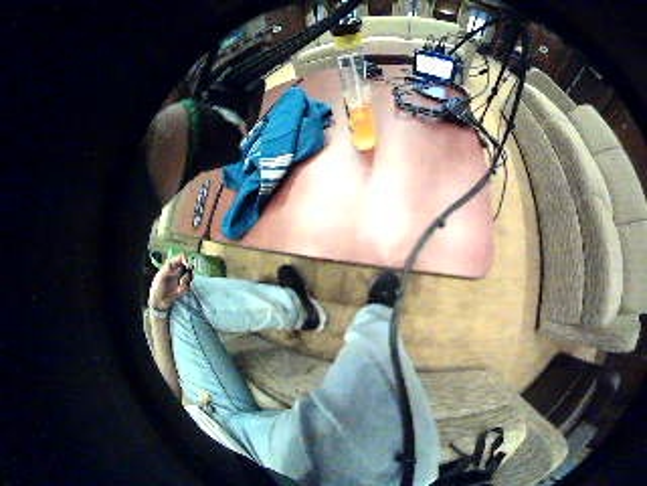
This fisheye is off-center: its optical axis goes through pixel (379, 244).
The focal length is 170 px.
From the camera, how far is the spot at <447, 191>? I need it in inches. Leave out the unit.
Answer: 10.3
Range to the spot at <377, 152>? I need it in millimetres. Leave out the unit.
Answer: 270
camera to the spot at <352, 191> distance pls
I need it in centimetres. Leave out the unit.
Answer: 25.7
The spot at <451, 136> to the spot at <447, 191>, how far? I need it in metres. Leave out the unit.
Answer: 0.152
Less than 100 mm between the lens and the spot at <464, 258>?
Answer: No.
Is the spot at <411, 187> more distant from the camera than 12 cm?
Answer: Yes.
